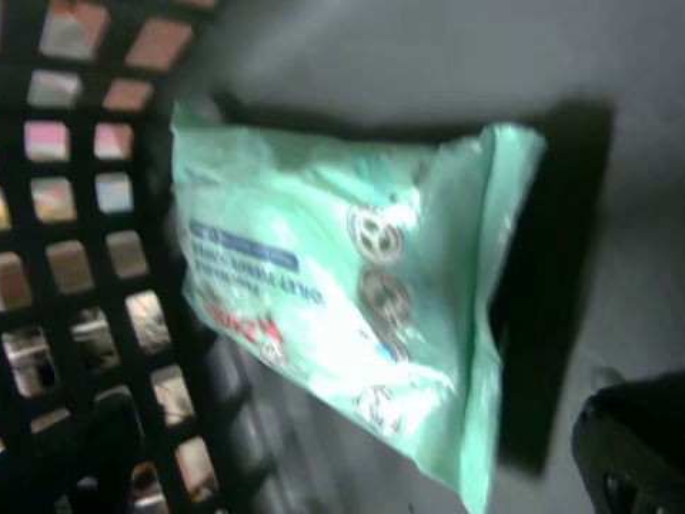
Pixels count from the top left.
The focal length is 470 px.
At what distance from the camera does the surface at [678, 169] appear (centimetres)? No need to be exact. 7 cm.
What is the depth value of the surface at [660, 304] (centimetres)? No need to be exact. Roughly 8 cm.
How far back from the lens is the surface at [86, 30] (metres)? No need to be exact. The depth is 0.13 m.
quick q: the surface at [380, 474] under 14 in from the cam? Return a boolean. true
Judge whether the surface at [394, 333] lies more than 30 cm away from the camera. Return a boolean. false
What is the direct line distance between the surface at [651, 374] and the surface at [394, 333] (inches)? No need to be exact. 2 in or so.
